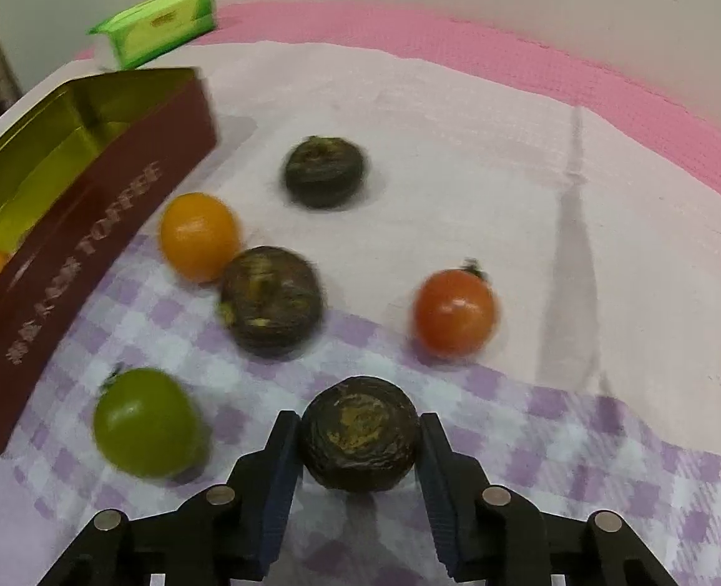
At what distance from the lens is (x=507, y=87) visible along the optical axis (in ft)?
0.860

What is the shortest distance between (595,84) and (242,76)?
330mm

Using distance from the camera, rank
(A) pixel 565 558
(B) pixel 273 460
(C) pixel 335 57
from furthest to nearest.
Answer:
(C) pixel 335 57 > (B) pixel 273 460 > (A) pixel 565 558

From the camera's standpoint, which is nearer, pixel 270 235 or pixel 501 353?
pixel 501 353

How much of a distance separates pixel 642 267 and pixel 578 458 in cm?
11.7

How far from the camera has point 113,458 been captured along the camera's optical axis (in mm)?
96

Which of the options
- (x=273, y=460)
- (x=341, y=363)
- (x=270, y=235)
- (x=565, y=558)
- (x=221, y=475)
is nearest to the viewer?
(x=565, y=558)

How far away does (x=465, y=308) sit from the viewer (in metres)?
0.123

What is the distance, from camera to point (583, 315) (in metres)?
0.148

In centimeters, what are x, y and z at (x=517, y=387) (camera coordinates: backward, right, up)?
(-13.4, 5.9, -3.5)

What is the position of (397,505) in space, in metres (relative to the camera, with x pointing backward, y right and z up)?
(-0.112, 0.012, -0.069)

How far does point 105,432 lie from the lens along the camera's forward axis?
0.312 ft

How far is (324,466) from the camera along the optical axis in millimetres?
100

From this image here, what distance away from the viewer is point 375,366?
13.9 centimetres

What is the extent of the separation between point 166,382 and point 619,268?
0.204 meters

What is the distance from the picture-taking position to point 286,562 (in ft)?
0.330

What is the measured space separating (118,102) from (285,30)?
20.5 centimetres

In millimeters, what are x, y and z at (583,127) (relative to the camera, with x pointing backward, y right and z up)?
(-233, 166, 127)

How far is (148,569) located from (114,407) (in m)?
0.055

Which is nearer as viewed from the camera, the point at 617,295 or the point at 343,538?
the point at 343,538

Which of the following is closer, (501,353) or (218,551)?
(218,551)

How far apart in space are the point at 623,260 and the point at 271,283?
6.80 inches

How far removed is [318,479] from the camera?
10.3 centimetres
